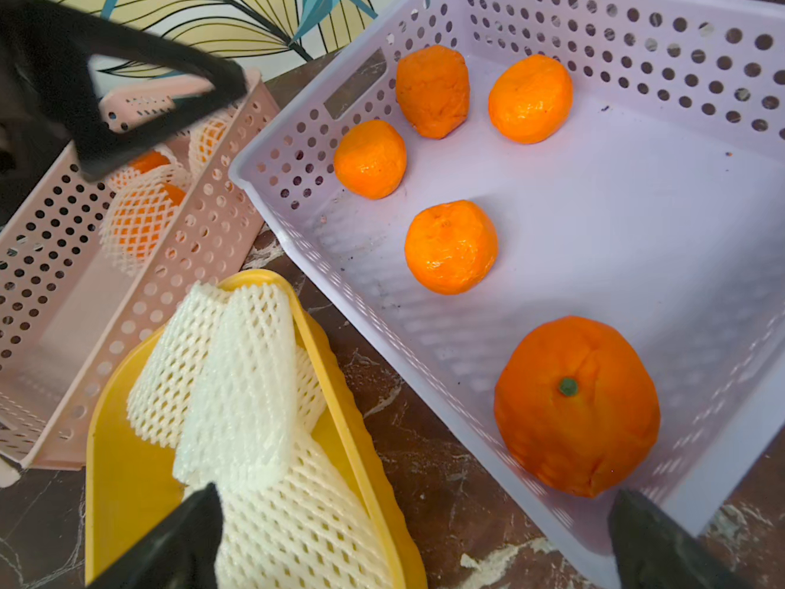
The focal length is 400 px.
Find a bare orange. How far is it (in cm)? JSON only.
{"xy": [450, 236], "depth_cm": 25.6}
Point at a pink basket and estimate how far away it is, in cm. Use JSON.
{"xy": [9, 365], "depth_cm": 41.8}
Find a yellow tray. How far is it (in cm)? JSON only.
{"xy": [135, 490], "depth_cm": 26.1}
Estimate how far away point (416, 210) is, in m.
0.33
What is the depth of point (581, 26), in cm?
28.6
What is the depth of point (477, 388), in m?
0.25
